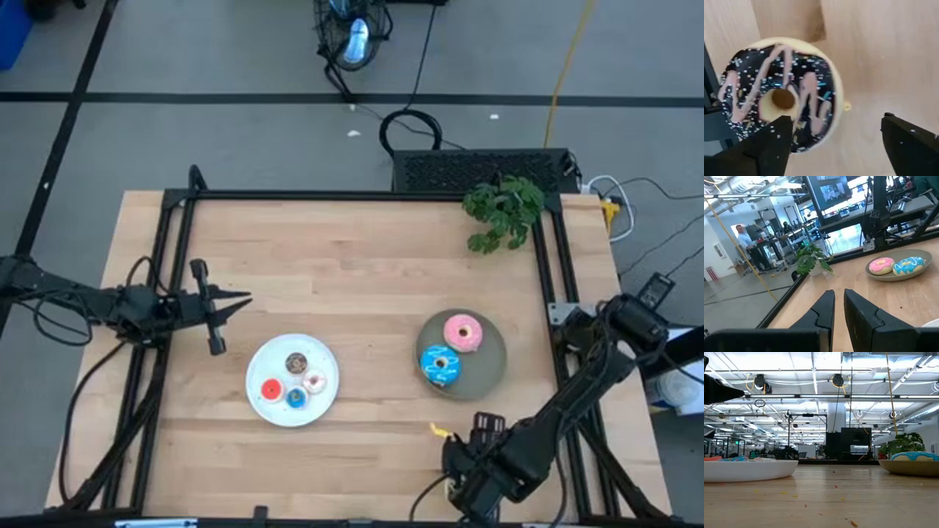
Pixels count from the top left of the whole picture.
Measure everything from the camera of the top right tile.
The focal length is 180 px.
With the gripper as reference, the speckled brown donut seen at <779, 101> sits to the left.
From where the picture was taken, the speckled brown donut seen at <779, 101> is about 5.0 inches away.
